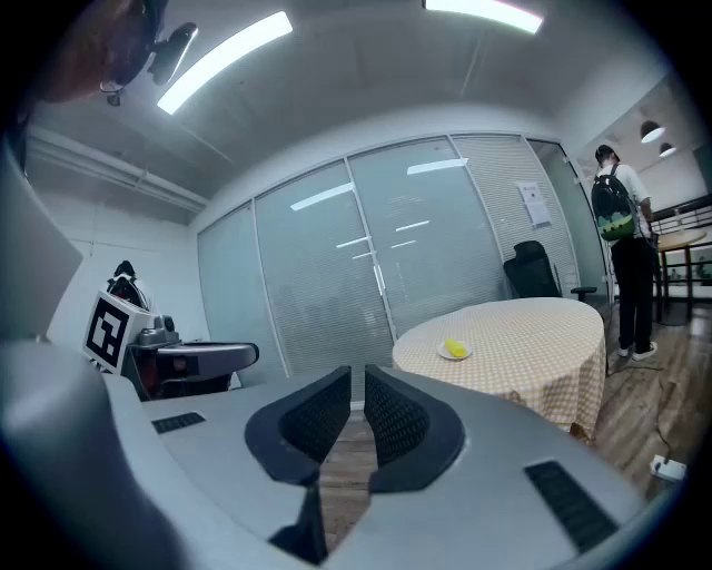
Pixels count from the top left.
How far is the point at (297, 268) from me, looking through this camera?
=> The camera is 1.47 m from the point at (297, 268).
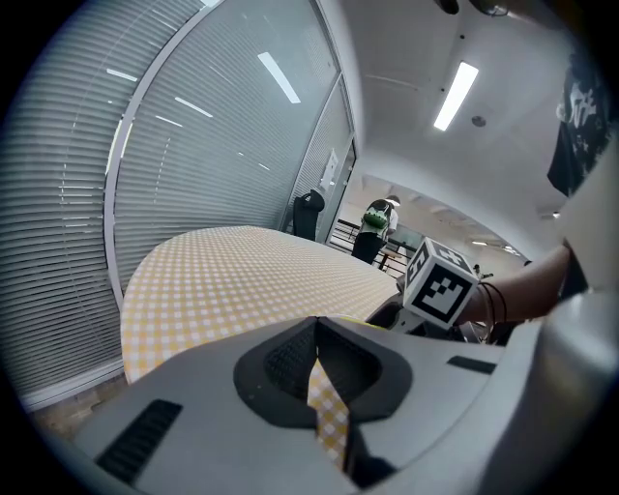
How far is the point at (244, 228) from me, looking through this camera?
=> The camera is 0.70 m from the point at (244, 228).
